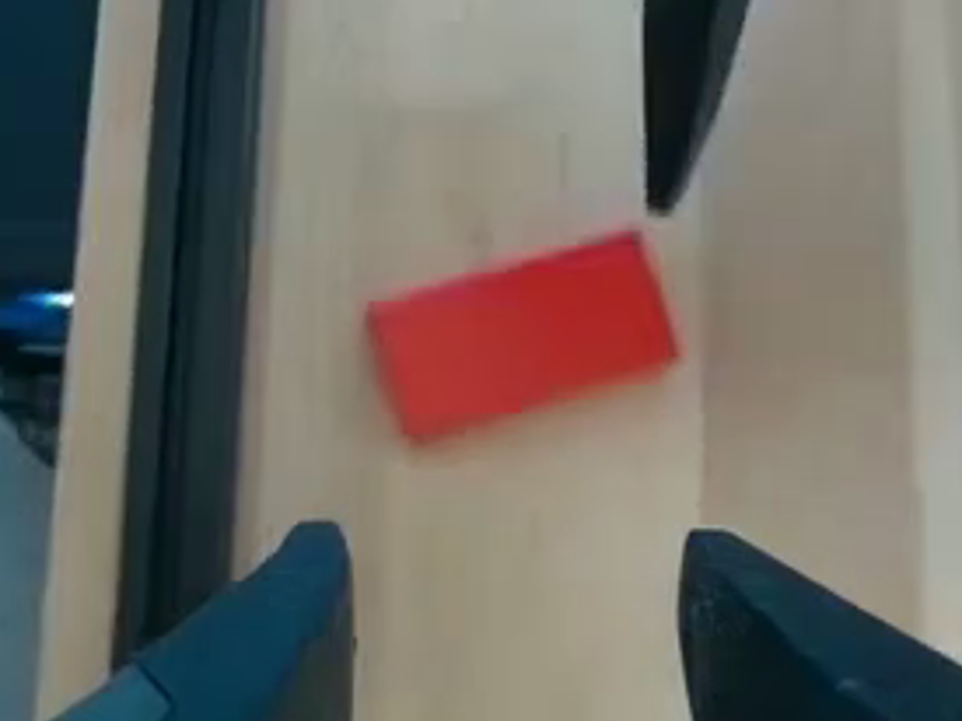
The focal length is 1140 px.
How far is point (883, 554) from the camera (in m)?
0.241
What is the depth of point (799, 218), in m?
0.254
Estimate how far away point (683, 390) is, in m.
0.246
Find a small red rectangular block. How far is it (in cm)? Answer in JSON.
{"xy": [536, 330], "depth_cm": 23.4}
